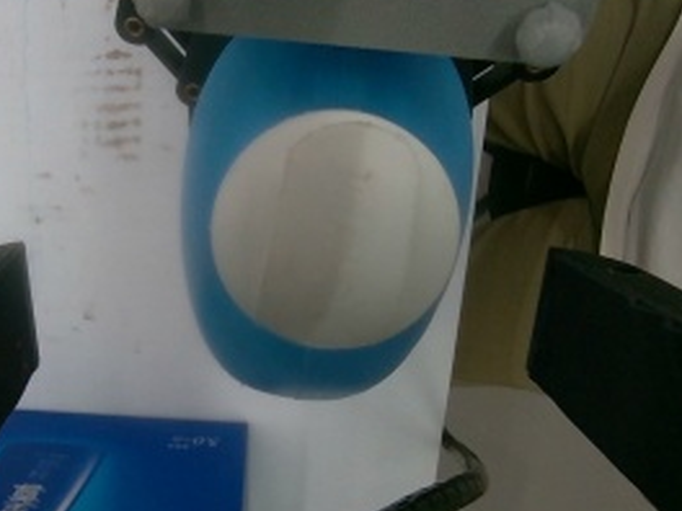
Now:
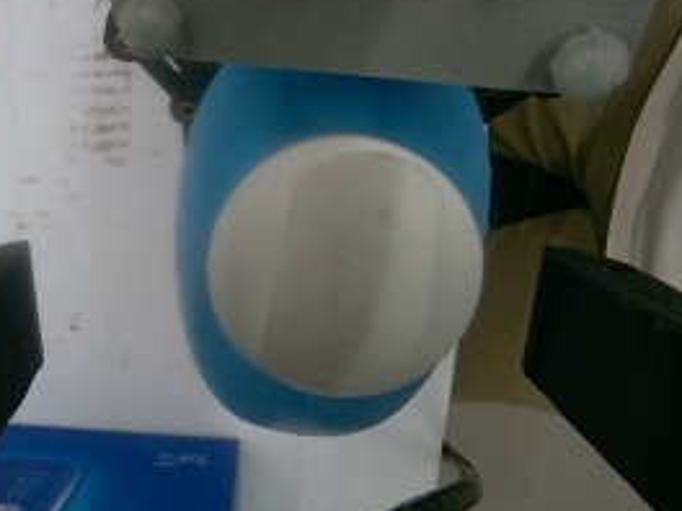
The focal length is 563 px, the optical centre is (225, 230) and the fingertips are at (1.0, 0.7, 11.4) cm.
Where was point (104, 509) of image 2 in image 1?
[122, 488]
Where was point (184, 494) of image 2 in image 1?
[196, 475]
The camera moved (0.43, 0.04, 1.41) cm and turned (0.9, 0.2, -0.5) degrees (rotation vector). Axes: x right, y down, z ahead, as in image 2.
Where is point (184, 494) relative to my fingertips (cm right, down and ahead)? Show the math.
Match in image 1: (196, 475)
Lens distortion: small
Without the rotation = (196, 475) rotated by (-0.9, -0.2, 0.5) degrees = (192, 485)
Parallax in y = 485 - 494 = -9 px, too small to triangulate
Estimated depth ≈ 33.2 cm
Right of the camera = (x - centre x) · depth / focal length = (184 - 225) · 33.2 / 563 = -2.4 cm
Down from the camera = (y - centre y) · depth / focal length = (494 - 230) · 33.2 / 563 = 15.6 cm
Offset = (right, down, depth) - fingertips = (-2.4, 15.6, 33.2) - (1.0, 0.7, 11.4) = (-3.4, 14.9, 21.8) cm
Would closing now pinch that exact spot? no
